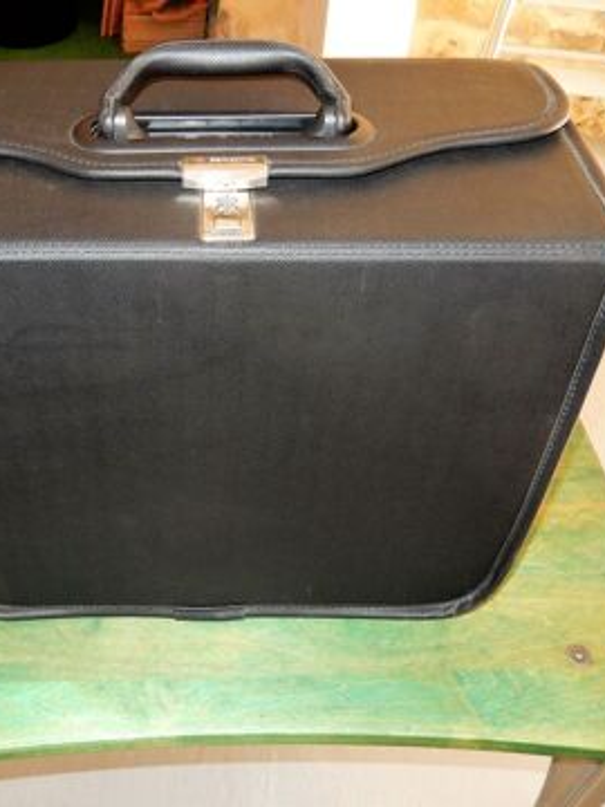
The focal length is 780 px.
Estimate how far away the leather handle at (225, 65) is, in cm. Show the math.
Endpoints: (99, 106), (352, 103)
Physical size ~ 16.0 cm
Apparent size = sqrt((352 - 99)**2 + (106 - 103)**2) = 253 px
Depth = focal length * physical size / apparent size = 780 * 16.0 / 253 = 49.3 cm
